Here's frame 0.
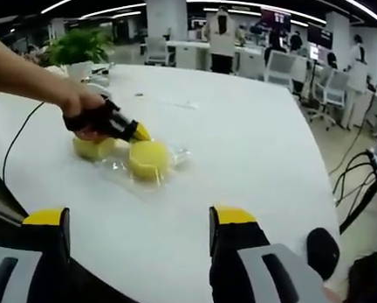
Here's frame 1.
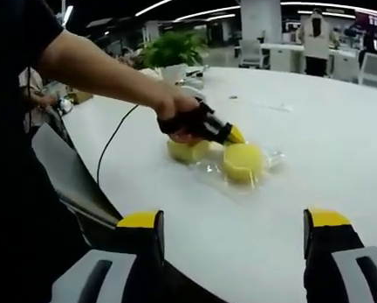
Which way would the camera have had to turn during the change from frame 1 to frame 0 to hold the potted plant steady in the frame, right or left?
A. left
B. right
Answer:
A.
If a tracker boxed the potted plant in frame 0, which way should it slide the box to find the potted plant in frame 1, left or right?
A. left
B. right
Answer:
B.
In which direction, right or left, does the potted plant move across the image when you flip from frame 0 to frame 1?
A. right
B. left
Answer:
A.
